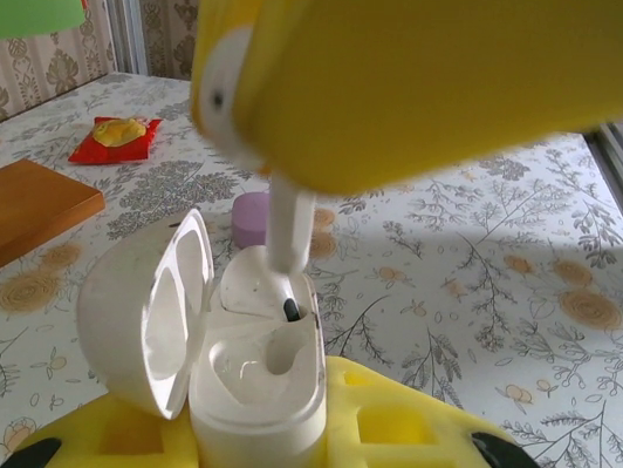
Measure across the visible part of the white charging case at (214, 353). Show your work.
Physical size ≈ 3.6 cm
Edges: (86, 355), (324, 352)
Size in pixels = √((324 - 86)² + (355 - 352)²) = 238 px
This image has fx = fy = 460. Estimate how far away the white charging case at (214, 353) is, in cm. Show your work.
Distance from the camera = focal length · physical size / size in pixels = 460 · 3.6 / 238 = 7.0 cm
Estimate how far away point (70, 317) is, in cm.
30.9
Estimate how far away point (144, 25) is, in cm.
78.4
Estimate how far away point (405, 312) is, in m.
0.32
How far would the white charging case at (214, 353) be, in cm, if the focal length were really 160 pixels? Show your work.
Distance from the camera = focal length · physical size / size in pixels = 160 · 3.6 / 238 = 2.4 cm
